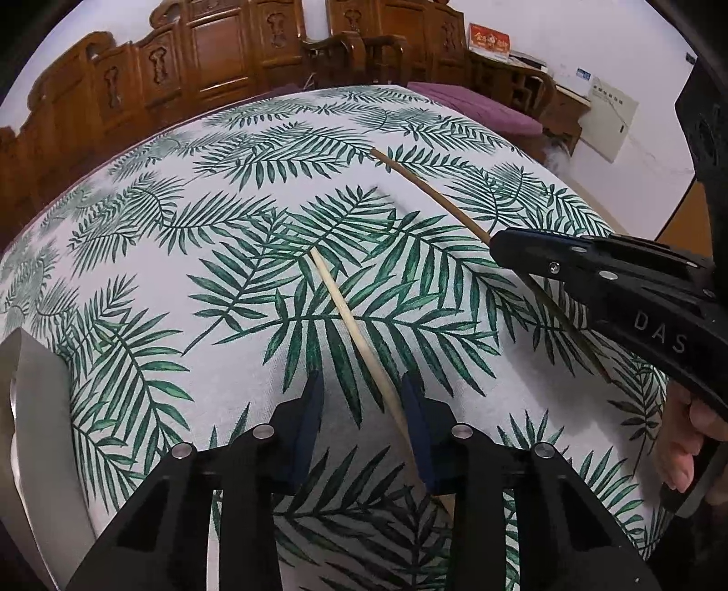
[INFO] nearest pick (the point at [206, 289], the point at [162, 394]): the point at [162, 394]
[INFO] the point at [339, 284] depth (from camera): 164 mm
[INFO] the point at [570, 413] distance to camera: 120 mm
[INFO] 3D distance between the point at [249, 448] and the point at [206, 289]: 123 mm
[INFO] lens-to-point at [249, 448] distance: 69 mm
